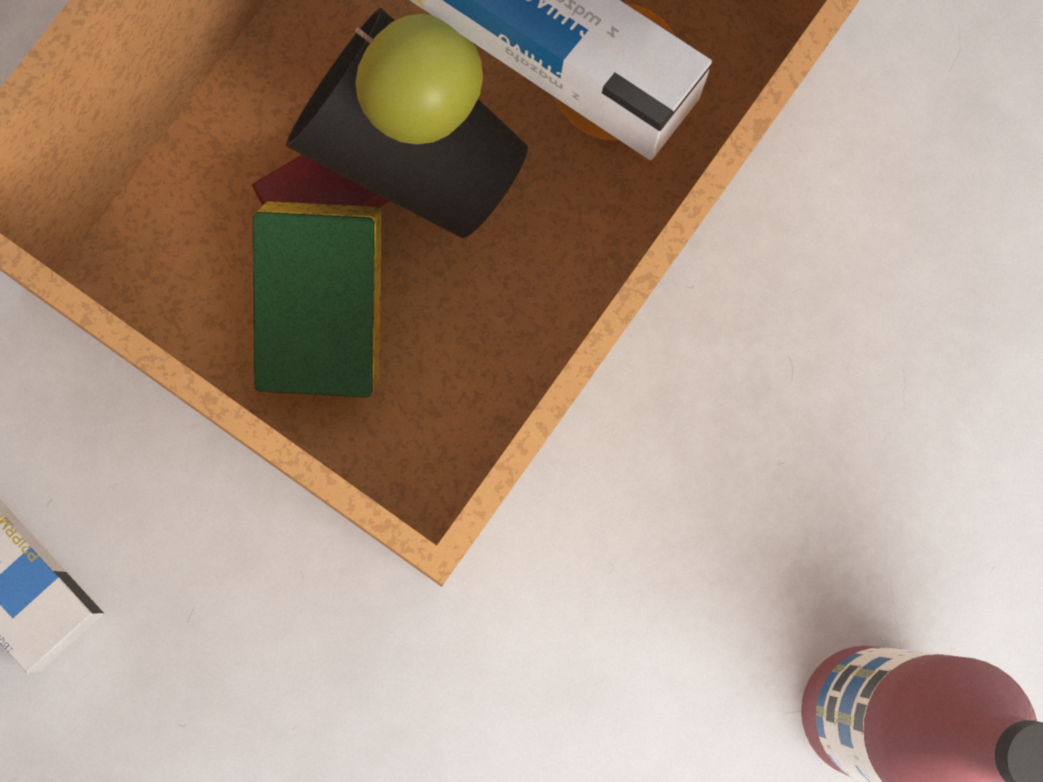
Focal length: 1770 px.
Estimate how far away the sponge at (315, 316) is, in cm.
98.7
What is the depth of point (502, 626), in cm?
101.7
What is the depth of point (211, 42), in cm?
100.7
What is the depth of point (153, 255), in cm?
102.9
